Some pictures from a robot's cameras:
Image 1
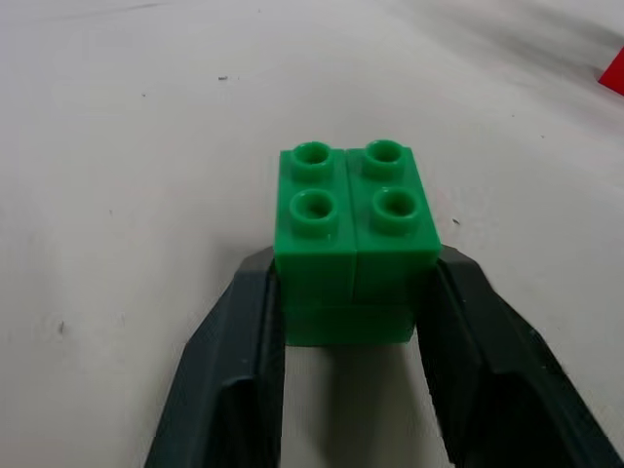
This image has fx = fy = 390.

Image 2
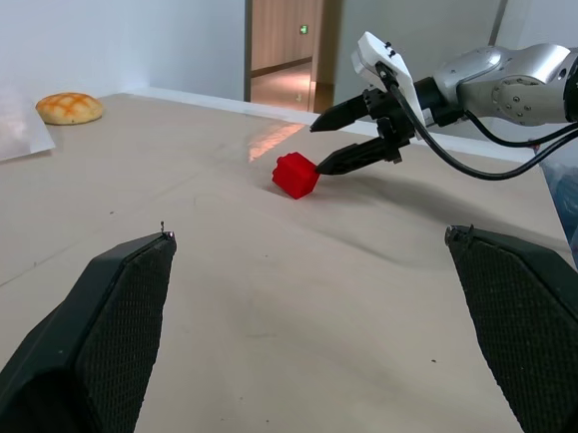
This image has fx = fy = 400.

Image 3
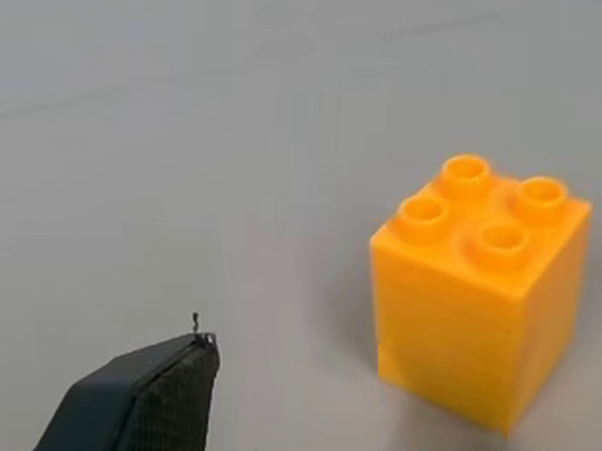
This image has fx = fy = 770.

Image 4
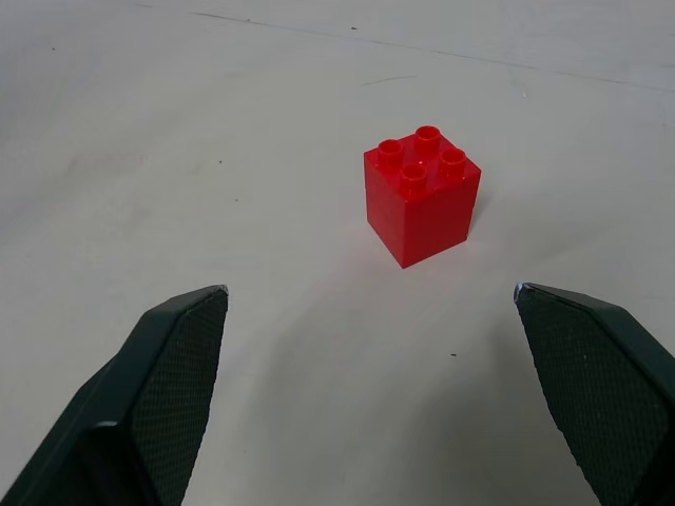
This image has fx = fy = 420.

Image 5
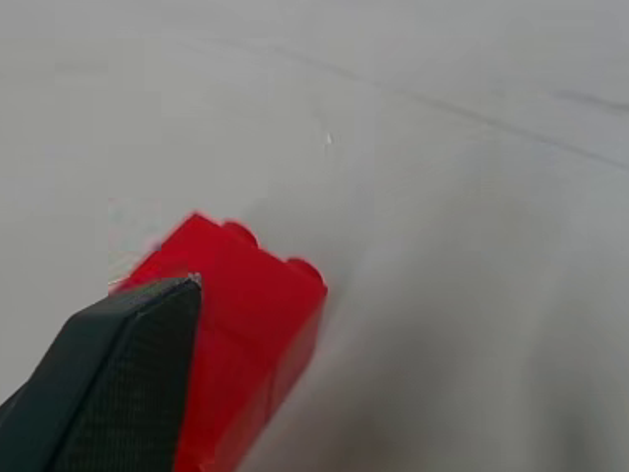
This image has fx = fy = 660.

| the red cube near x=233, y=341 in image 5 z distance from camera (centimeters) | 10.8 |
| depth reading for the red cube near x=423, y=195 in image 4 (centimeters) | 13.4 |
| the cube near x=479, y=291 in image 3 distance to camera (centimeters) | 13.6 |
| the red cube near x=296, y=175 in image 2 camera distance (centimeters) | 41.4 |
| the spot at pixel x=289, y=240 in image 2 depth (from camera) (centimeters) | 34.3 |
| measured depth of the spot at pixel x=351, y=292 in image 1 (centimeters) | 8.3 |
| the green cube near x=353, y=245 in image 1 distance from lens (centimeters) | 7.4 |
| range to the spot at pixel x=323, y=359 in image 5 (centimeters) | 14.1 |
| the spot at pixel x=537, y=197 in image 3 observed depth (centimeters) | 15.2 |
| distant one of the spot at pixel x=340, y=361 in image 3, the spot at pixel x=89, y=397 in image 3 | spot at pixel x=340, y=361 in image 3 |
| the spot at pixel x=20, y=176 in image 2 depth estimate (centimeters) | 44.4 |
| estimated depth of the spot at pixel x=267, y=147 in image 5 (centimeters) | 18.4 |
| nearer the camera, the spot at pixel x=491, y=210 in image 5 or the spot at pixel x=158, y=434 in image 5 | spot at pixel x=158, y=434 in image 5 |
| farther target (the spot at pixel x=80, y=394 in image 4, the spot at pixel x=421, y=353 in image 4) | spot at pixel x=421, y=353 in image 4 |
